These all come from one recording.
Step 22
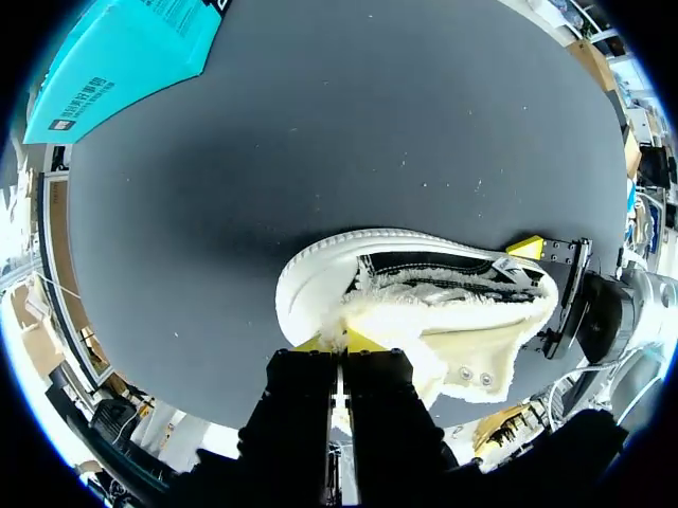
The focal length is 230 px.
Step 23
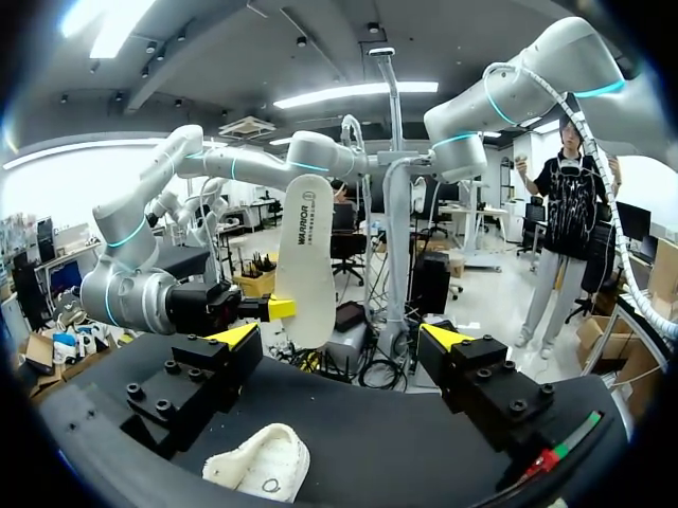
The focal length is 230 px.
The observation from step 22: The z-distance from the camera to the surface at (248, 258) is 6.9in.
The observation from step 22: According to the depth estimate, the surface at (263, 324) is 7.5in from the camera.
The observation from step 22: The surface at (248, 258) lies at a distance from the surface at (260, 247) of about 0.6in.
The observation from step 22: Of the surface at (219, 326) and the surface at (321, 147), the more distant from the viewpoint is the surface at (219, 326).
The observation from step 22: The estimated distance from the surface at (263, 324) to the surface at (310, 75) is 8.8in.
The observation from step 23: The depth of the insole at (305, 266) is 11.7in.
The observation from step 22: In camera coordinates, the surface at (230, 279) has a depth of 7.1in.
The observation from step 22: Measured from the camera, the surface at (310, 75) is 5.6in away.
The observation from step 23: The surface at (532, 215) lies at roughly 108.0in from the camera.
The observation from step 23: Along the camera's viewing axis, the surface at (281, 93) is 148.3in out.
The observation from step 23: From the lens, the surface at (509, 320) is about 60.1in away.
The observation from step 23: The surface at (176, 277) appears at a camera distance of 41.1in.
